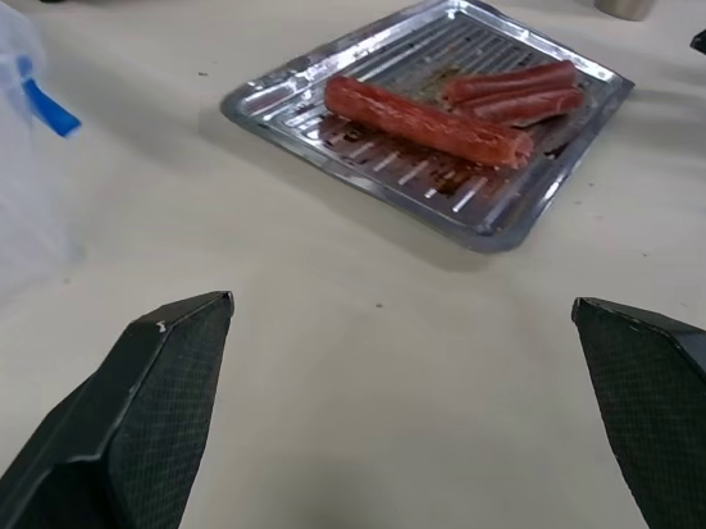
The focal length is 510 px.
Find the tray. Give the pixel, then the depth in cm. Write 'unknown' for anything that's not in the picture.
column 497, row 215, 21 cm
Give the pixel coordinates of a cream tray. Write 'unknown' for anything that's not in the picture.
unknown
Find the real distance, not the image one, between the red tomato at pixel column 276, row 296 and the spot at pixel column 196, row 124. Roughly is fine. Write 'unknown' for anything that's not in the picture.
unknown
